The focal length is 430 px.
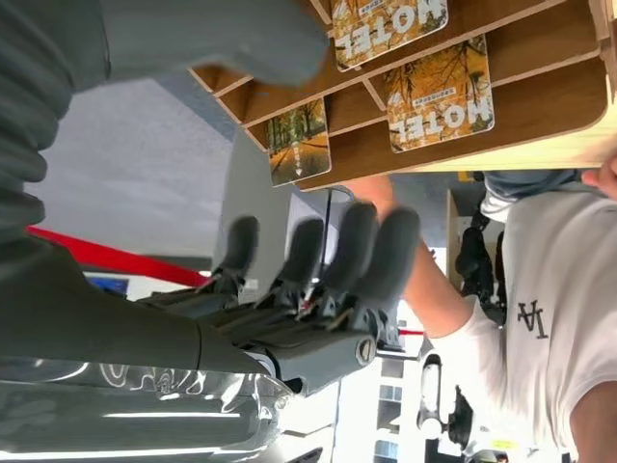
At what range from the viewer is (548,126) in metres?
0.177

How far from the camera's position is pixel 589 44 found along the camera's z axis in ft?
0.487

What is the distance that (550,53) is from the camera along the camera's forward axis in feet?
0.520

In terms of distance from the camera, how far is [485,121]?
17.0cm

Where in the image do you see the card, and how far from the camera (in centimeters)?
[440, 95], 18.6 centimeters

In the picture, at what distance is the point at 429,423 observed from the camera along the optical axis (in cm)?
127.7

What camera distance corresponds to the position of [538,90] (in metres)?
0.183

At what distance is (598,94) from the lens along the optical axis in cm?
16.6
